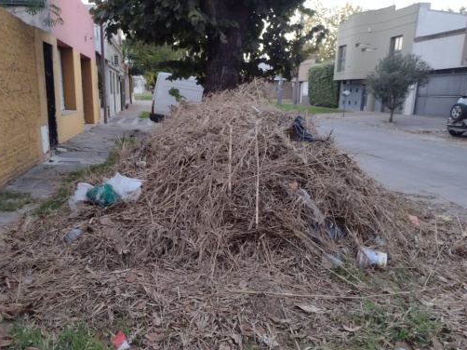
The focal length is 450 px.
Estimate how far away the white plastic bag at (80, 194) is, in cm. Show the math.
Edges: (87, 183), (71, 209)
True size ~ 34.8 cm
Size in the image = sqrt((87 - 71)**2 + (209 - 183)**2) = 31 px
Depth = focal length * true size / size in the image = 450 * 34.8 / 31 = 505.2 cm
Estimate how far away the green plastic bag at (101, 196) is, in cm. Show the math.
Edges: (86, 196), (119, 196)
True size ~ 35.1 cm
Size in the image = 119 - 86 = 33 px
Depth = focal length * true size / size in the image = 450 * 35.1 / 33 = 478.6 cm
